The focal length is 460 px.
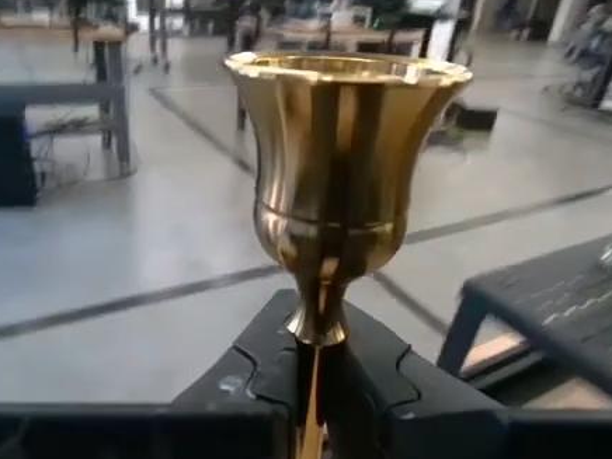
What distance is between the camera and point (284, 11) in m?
3.265

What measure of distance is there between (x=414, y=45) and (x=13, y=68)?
2908 mm

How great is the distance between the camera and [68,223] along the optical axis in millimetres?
2171

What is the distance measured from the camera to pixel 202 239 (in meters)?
2.182

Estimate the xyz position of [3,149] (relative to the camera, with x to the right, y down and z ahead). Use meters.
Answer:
(-1.529, -0.407, 2.167)

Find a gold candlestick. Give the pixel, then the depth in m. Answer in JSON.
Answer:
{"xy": [346, 139], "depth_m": 0.070}

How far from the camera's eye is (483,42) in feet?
18.492

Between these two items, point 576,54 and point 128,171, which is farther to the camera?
point 576,54

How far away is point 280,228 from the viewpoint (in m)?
0.078

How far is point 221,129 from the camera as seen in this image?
377.3 cm

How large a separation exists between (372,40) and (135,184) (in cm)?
194.1

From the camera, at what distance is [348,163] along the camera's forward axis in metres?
0.071

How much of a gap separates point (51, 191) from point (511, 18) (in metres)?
5.429

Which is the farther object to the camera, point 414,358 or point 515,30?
point 515,30

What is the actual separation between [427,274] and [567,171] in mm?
2075

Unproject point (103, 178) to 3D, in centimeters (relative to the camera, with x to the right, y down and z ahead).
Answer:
(-124.5, -31.1, 269.4)

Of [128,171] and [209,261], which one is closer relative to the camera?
[209,261]

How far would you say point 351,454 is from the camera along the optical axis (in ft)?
0.243
